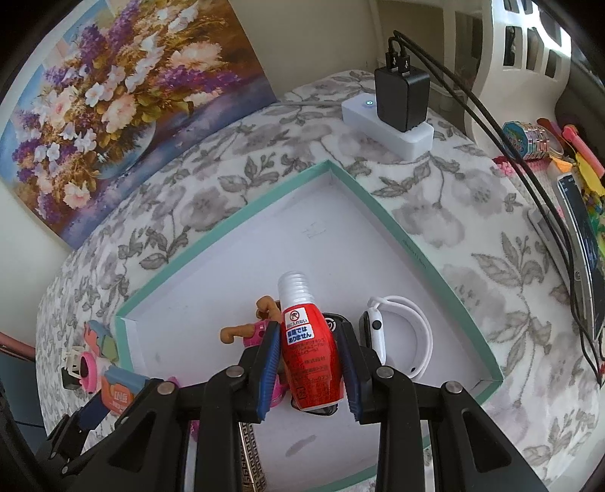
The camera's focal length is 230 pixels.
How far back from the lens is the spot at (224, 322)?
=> Approximately 0.194m.
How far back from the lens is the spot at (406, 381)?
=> Approximately 0.068m.
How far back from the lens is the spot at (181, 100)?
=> Approximately 0.267m.
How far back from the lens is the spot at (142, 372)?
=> Approximately 0.193m.
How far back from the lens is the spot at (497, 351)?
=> Approximately 0.129m.
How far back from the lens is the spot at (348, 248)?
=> Approximately 0.192m.
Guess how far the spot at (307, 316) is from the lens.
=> Approximately 0.113m.
